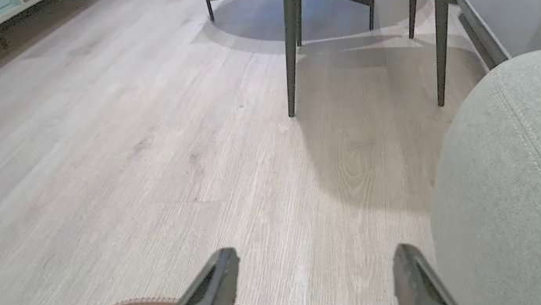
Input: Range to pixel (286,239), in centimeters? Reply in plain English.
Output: In this image, the depth of pixel (286,239) is roughly 67.8cm.
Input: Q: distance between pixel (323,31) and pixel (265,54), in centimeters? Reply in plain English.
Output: The real-world distance between pixel (323,31) and pixel (265,54) is approximately 24.0cm.
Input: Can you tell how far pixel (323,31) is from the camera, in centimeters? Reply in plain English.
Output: Looking through the camera, pixel (323,31) is about 143.7cm away.
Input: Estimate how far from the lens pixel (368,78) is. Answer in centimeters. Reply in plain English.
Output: Pixel (368,78) is at a depth of 111.0cm.
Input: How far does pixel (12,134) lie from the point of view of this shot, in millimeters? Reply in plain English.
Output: Along the camera's viewing axis, pixel (12,134) is 1206mm out.
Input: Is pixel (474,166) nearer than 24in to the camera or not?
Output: yes
